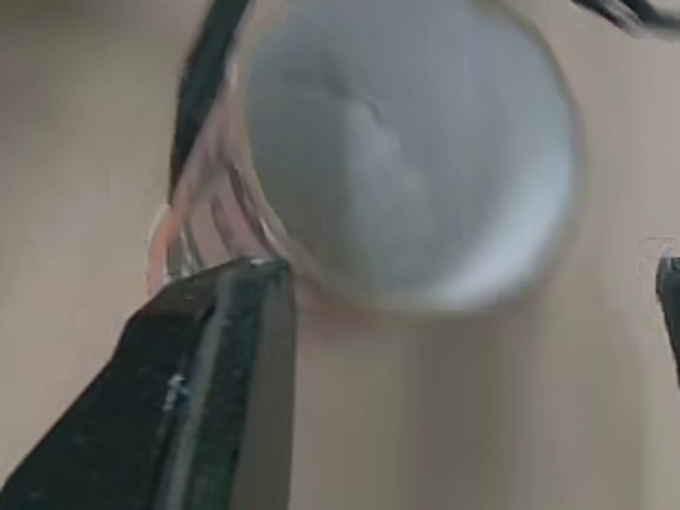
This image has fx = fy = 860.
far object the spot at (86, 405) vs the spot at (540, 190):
The spot at (540, 190).
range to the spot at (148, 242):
273 millimetres.
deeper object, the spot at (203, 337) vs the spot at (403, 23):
The spot at (403, 23).
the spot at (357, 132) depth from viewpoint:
187 millimetres.
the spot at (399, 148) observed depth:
189 millimetres.
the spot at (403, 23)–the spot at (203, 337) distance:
115 millimetres.
